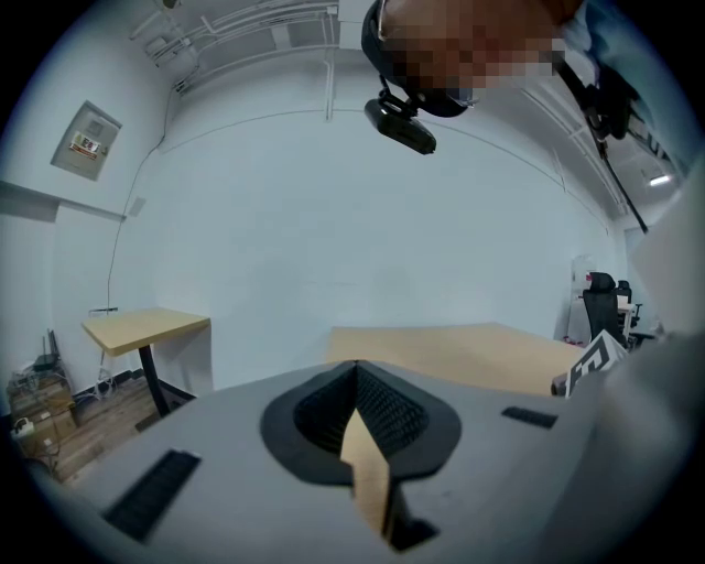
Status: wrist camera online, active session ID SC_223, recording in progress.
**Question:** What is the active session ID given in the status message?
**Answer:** The active session ID is SC_223.

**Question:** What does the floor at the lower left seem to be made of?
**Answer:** The floor seems to be made of wood or wood-look planks.

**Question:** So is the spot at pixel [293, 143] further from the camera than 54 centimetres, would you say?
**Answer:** yes

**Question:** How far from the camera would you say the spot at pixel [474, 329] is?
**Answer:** 71.9 centimetres

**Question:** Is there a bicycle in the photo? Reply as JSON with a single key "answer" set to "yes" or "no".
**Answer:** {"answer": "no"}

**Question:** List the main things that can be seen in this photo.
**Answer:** gripper, tables, office chair, person, headgear, wall panel, cables, ceiling pipes

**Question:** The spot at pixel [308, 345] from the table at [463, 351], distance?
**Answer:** 67.5 centimetres

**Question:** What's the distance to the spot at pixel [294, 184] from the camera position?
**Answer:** 73.6 centimetres

